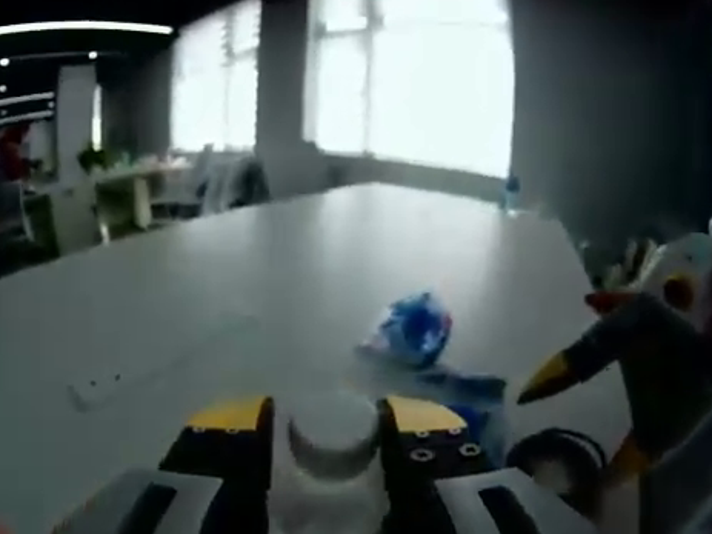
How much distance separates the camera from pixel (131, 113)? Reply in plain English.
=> From where the picture was taken, pixel (131, 113) is about 385.6 centimeters away.
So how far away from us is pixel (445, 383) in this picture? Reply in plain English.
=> From the lens, pixel (445, 383) is about 35.0 centimeters away.
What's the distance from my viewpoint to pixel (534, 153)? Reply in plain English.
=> Pixel (534, 153) is at a depth of 184.9 centimeters.
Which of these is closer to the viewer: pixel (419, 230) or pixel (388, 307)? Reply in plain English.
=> Of pixel (388, 307) and pixel (419, 230), the one nearer the lens is pixel (388, 307).
